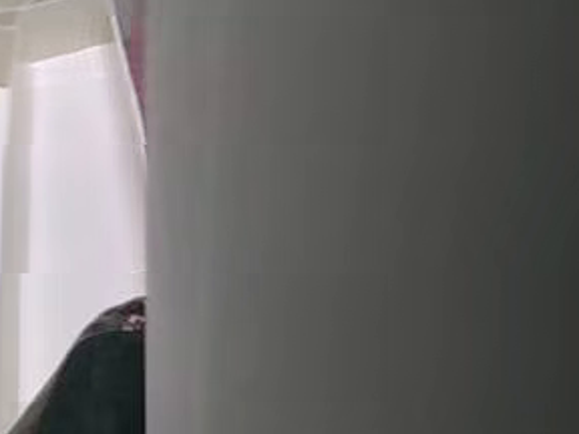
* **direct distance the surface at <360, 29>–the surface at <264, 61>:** 0.3 inches
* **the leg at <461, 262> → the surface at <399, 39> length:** 0.6 inches
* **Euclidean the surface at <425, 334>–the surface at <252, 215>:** 0.6 inches
